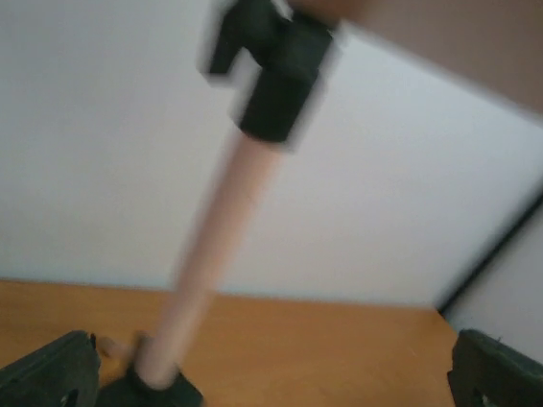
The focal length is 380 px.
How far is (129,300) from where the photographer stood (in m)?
0.56

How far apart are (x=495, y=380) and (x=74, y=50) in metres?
0.46

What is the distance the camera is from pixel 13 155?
436 millimetres

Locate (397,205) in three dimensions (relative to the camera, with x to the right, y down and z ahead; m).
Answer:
(0.241, 0.005, 0.718)

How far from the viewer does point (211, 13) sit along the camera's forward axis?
16.59 inches

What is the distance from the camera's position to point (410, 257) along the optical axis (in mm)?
833

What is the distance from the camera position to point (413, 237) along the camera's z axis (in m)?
0.79

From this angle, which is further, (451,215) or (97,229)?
(451,215)

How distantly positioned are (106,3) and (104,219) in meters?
0.27

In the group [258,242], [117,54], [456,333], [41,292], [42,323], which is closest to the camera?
[117,54]

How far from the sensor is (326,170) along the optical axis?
1.994ft

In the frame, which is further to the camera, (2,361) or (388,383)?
(388,383)

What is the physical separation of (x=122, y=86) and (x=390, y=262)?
2.083 ft

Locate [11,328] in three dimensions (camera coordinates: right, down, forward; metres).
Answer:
(-0.318, 0.153, 0.450)

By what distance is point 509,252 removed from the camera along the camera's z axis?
2.974 ft

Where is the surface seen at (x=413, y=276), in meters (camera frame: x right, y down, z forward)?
(0.337, 0.174, 0.883)

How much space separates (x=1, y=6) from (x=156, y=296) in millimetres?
418

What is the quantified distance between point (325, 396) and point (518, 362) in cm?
56.8

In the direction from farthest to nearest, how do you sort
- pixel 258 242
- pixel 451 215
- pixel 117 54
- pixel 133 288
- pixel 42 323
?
pixel 451 215 → pixel 258 242 → pixel 133 288 → pixel 42 323 → pixel 117 54

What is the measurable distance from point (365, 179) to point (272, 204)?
171mm

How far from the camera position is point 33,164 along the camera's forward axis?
1.469ft

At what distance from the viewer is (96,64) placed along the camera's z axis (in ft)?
1.35

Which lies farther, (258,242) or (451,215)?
(451,215)
